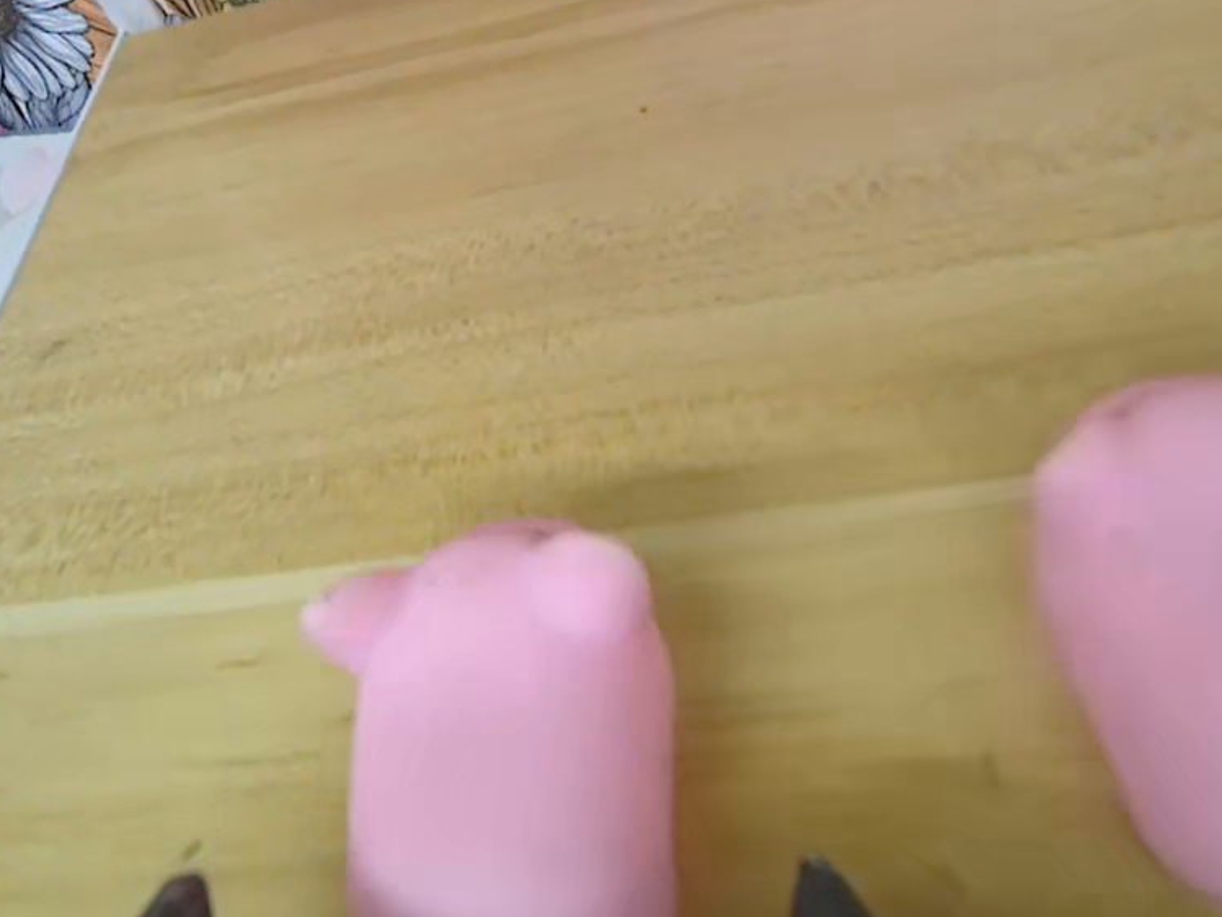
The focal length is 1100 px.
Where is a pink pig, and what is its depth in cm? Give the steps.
Location: (513, 880)
Edges: (349, 824), (671, 771)
Size in pixels = √((671 − 349)² + (824 − 771)²) = 326 px
True size ≈ 2.8 cm
Depth = focal length × true size ÷ size in pixels = 1100 × 2.8 ÷ 326 = 9.4 cm
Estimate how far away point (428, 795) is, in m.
0.09
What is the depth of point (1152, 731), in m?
0.09
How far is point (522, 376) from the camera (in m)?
0.15
